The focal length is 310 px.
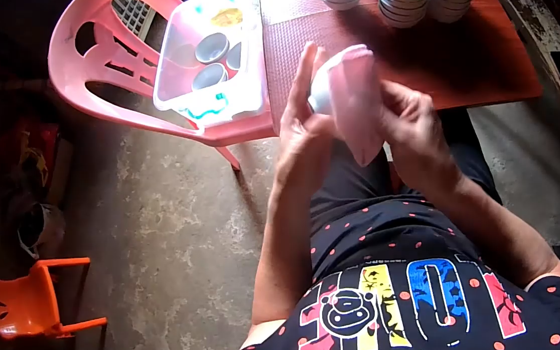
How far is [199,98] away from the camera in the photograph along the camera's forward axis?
0.670 metres

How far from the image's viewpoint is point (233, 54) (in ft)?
2.541

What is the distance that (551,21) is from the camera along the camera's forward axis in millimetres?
502

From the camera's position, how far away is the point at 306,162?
1.002 ft

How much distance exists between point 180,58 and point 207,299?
2.874 ft

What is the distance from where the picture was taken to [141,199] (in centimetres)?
134.9

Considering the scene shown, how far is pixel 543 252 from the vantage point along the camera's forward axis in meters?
0.250

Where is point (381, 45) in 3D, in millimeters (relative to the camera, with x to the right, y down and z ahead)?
(200, -275, 577)

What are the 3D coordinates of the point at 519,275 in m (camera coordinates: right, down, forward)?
(0.266, 0.112, 0.257)

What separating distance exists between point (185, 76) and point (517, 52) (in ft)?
2.752

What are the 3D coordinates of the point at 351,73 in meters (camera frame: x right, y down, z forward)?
(0.059, -0.089, 0.254)

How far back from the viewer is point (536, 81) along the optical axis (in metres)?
0.478

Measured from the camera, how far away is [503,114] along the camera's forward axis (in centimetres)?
99.0

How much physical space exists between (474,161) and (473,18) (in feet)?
1.072

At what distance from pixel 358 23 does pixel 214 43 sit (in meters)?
0.414

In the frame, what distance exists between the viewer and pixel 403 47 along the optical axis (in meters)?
0.566

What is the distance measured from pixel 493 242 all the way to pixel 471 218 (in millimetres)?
44
